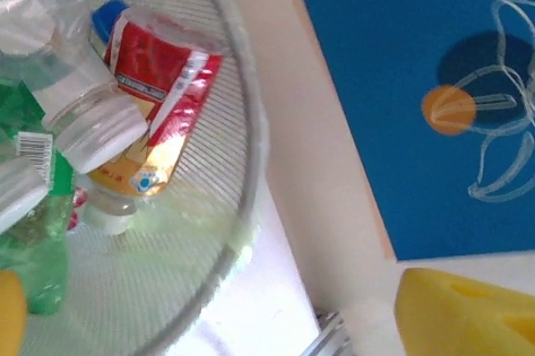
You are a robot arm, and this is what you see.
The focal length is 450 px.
How far are the gripper fingertips from the red-labelled bottle at x=161, y=78? [cm] Tell me briefly.
Answer: The red-labelled bottle at x=161, y=78 is located 14.2 centimetres from the end effector's fingertips.
